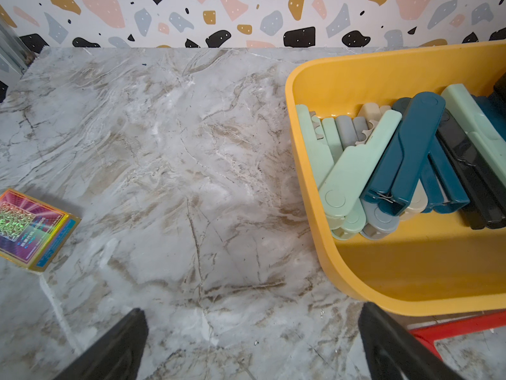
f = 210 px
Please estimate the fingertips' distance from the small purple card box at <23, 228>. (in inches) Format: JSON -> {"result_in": 10.6}
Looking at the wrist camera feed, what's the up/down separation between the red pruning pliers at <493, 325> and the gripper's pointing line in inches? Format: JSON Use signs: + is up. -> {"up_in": -3.1}
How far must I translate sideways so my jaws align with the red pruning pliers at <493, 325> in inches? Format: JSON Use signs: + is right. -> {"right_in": 7.8}
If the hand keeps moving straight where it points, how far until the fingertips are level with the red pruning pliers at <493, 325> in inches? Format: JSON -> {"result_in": 1.9}
